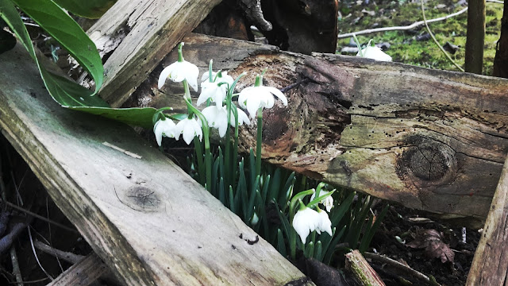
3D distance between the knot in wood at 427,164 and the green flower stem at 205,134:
15 cm
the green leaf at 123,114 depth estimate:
58 cm
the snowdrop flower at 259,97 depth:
51 cm
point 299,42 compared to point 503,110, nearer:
Point 503,110
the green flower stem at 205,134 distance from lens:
55 cm
